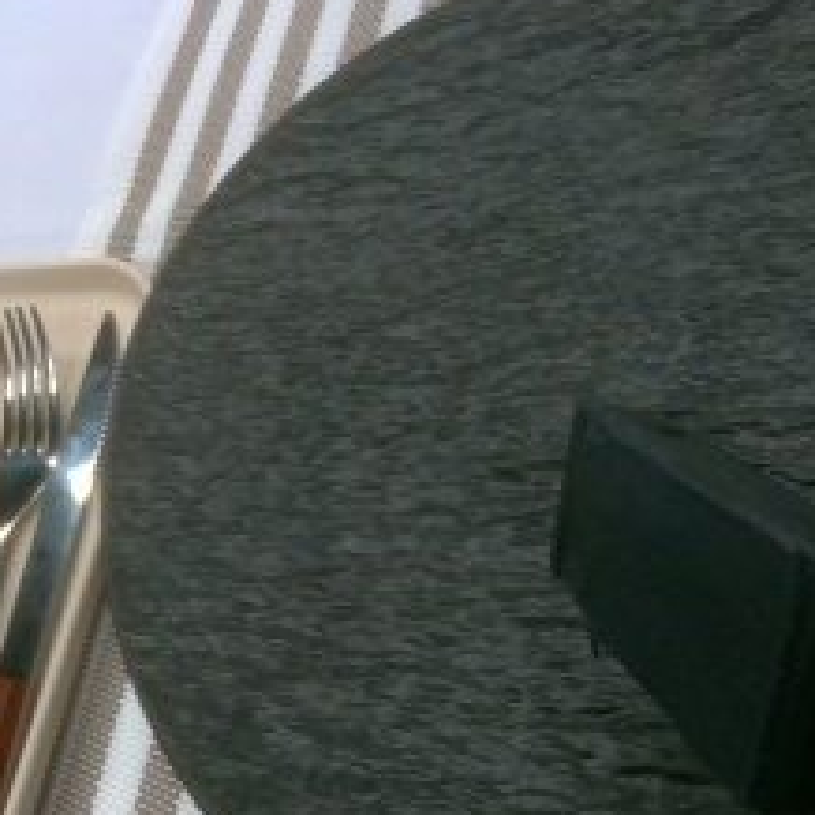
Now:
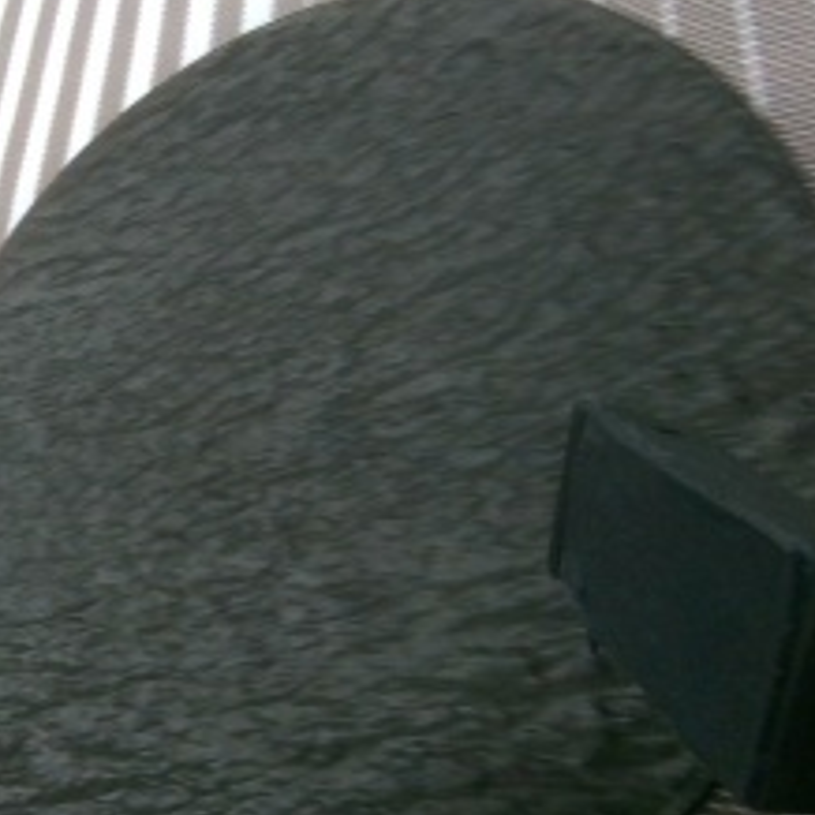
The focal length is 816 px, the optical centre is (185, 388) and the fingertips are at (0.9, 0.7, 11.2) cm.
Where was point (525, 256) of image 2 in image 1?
out of view
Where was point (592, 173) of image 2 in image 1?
out of view
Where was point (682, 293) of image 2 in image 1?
out of view
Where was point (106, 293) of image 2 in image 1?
[372, 222]
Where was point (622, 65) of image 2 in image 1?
out of view
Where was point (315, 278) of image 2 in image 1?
[662, 244]
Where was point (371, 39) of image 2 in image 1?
out of view
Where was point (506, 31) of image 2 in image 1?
out of view
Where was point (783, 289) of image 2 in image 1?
out of view
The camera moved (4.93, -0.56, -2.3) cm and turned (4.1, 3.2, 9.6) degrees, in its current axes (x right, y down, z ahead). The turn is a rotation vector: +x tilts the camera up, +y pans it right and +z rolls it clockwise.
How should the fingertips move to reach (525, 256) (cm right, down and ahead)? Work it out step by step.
Match in image 1: out of view, so can't triangulate
Estimated depth ≈ 15.6 cm
Right of the camera = (x − centre x) × depth / focal length = (525 − 185) × 15.6 / 816 = 6.5 cm
Down from the camera = (y − centre y) × depth / focal length = (256 − 388) × 15.6 / 816 = -2.5 cm
Offset = (right, down, depth) − fingertips = (6.5, -2.5, 15.6) − (0.9, 0.7, 11.2) = (5.6, -3.2, 4.4) cm
Would closing now pinch that exact spot? no
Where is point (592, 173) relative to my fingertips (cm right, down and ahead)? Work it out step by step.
Match in image 1: out of view, so can't triangulate
Estimated depth ≈ 15.1 cm
Right of the camera = (x − centre x) × depth / focal length = (592 − 185) × 15.1 / 816 = 7.5 cm
Down from the camera = (y − centre y) × depth / focal length = (173 − 388) × 15.1 / 816 = -4.0 cm
Offset = (right, down, depth) − fingertips = (7.5, -4.0, 15.1) − (0.9, 0.7, 11.2) = (6.6, -4.7, 3.9) cm
Would closing now pinch that exact spot? no
